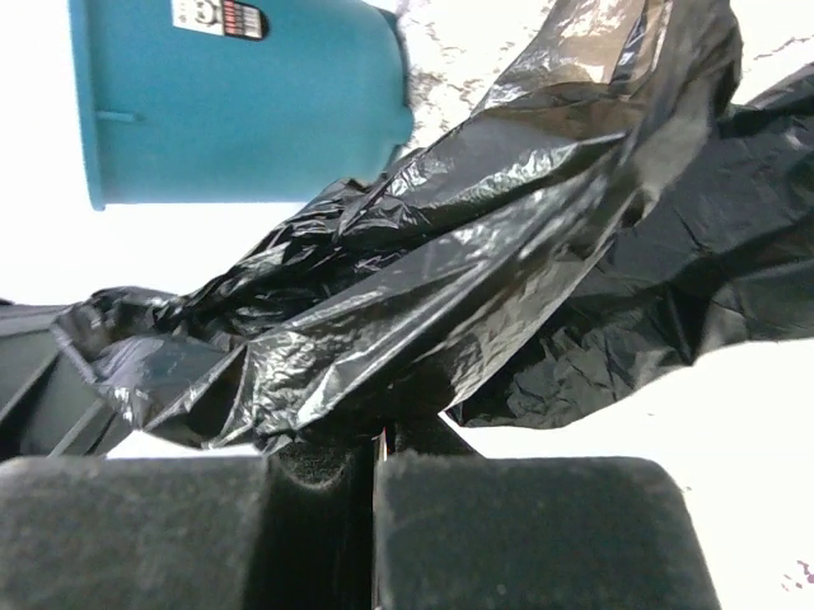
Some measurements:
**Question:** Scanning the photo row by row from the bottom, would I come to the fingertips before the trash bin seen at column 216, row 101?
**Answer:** Yes.

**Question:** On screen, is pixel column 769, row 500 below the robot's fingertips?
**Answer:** Yes.

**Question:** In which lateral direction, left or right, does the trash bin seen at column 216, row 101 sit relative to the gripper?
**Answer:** Left.

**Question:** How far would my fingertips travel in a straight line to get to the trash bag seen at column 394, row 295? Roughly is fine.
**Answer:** 58mm.

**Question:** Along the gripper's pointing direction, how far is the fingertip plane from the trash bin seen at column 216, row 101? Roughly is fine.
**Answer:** 289mm.

